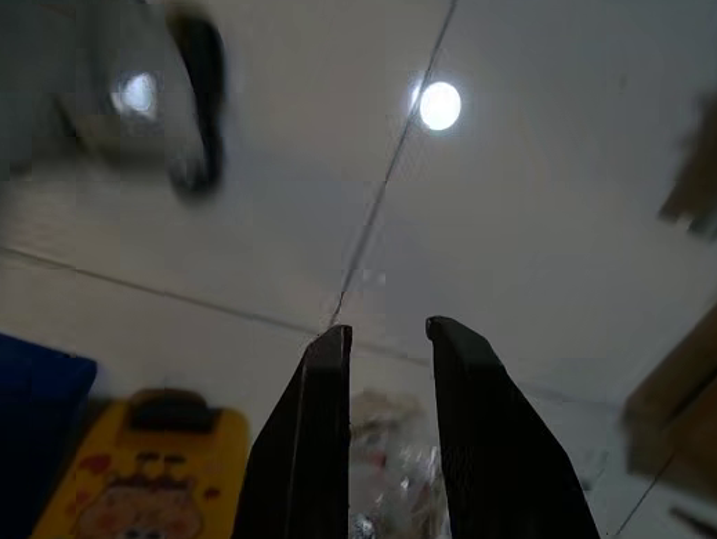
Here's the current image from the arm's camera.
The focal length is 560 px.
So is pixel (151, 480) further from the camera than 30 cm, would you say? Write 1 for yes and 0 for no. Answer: 1
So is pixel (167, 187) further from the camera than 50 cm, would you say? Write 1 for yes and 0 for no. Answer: 1
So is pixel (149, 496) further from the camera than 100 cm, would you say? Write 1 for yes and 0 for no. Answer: 0
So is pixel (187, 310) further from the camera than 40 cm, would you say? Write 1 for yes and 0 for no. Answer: 1
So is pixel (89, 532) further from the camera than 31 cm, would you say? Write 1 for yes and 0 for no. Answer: 1
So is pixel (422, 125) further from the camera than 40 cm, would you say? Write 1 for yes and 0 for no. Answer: 1
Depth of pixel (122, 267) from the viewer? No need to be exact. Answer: about 65 cm
